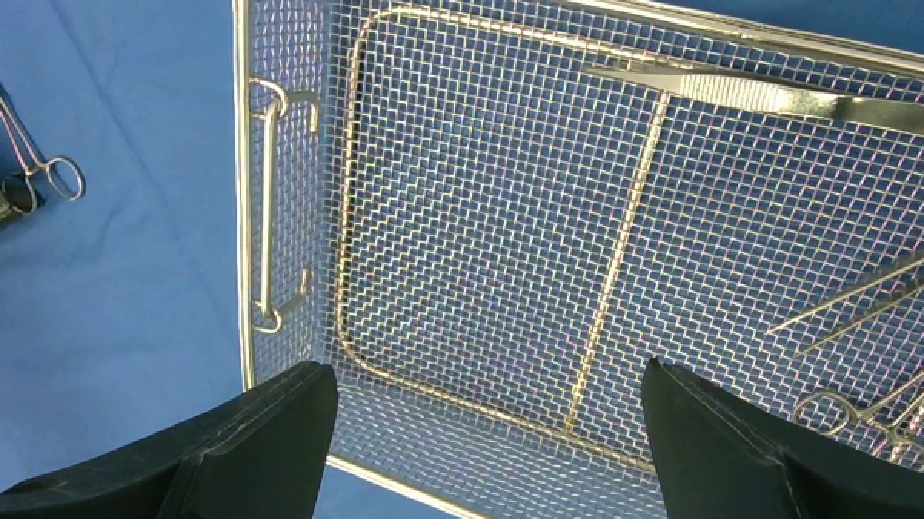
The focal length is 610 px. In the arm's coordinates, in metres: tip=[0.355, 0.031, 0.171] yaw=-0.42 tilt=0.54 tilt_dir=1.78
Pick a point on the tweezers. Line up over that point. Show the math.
Tweezers: at (732, 89)
Spot straight below the gripper: (596, 194)
Gap right in the picture ≈ 0.053 m
Gap up in the picture ≈ 0.052 m
Picture right, in the arm's axes = (cos(yaw), sin(yaw)) = (cos(-0.42), sin(-0.42)) = (0.913, -0.408)
Picture up, in the arm's axes = (-sin(yaw), cos(yaw)) = (0.408, 0.913)
Move = gap right × picture right + gap up × picture up = 0.053 × (0.913, -0.408) + 0.052 × (0.408, 0.913) = (0.070, 0.026) m
Goal = tip + move = (0.355, 0.031) + (0.070, 0.026) = (0.425, 0.057) m
Length of the move = √(0.070² + 0.026²) = 0.075 m
Lined up before moving (within 0.02 m)? 0.075 ≥ 0.02, so no
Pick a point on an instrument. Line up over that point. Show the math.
Instrument: at (63, 174)
Spot straight below the gripper: (596, 194)
Gap right in the picture ≈ -0.354 m
Gap up in the picture ≈ -0.021 m (as if seen from straight overhead; perspective puts the point's pixel above the landing spot)
Picture right, in the arm's axes = (cos(yaw), sin(yaw)) = (cos(-0.42), sin(-0.42)) = (0.913, -0.408)
Picture up, in the arm's axes = (-sin(yaw), cos(yaw)) = (0.408, 0.913)
Move = gap right × picture right + gap up × picture up = -0.354 × (0.913, -0.408) + (-0.021) × (0.408, 0.913) = (-0.332, 0.125) m
Goal = tip + move = (0.355, 0.031) + (-0.332, 0.125) = (0.023, 0.156) m
Length of the move = √((-0.332)² + 0.125²) = 0.355 m
Lined up before moving (within 0.02 m)? 0.355 ≥ 0.02, so no
